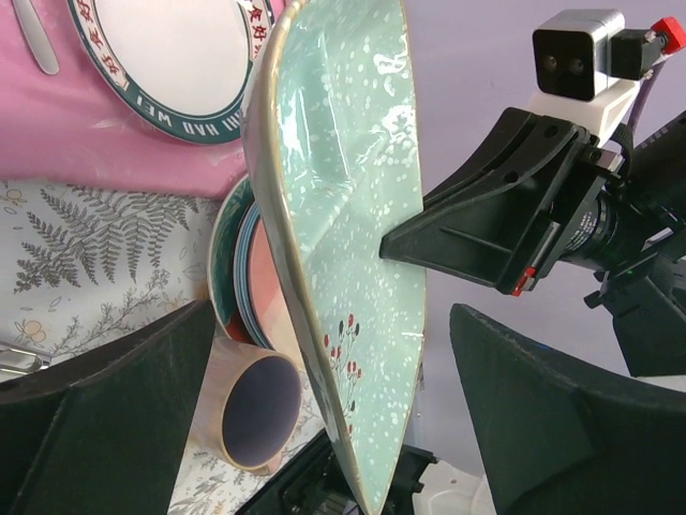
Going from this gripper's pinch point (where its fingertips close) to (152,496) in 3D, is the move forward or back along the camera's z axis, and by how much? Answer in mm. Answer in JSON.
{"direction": "back", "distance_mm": 47}

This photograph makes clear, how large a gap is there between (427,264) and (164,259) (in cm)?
23.6

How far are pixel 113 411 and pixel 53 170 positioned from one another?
0.858 feet

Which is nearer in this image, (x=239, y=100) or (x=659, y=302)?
(x=659, y=302)

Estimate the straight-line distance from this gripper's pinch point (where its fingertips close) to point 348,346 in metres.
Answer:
0.05

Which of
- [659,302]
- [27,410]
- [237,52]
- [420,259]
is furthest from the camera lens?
[237,52]

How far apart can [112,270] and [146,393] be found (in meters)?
0.27

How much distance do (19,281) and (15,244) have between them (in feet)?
0.08

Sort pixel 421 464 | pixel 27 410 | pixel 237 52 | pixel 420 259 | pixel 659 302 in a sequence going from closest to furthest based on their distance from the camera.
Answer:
1. pixel 27 410
2. pixel 420 259
3. pixel 659 302
4. pixel 237 52
5. pixel 421 464

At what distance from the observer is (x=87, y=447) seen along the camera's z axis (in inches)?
2.93

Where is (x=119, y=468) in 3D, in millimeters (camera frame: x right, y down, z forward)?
(-44, 43, 86)

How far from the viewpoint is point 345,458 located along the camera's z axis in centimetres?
17.2

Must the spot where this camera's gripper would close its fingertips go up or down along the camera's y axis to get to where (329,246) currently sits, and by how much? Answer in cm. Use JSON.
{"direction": "up", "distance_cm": 2.4}

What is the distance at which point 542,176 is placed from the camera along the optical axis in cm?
23.3

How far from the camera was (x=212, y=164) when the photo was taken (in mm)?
383

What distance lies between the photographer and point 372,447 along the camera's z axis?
202 mm

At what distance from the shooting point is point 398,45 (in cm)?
17.4

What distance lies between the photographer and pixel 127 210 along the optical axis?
13.19 inches

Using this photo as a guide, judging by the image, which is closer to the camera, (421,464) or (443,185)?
(443,185)

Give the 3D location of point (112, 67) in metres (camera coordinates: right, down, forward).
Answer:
(-0.161, -0.140, 0.301)

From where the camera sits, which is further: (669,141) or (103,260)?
(103,260)

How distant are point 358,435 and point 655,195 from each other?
23.5 cm

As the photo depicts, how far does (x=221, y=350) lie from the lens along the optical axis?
0.32 meters

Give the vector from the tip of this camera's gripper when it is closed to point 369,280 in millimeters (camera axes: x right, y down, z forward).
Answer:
(19, -8, 65)

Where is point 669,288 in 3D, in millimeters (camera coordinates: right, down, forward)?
(217, 17, 269)

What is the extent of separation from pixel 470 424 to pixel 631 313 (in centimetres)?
57.2

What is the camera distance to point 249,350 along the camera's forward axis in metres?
0.32
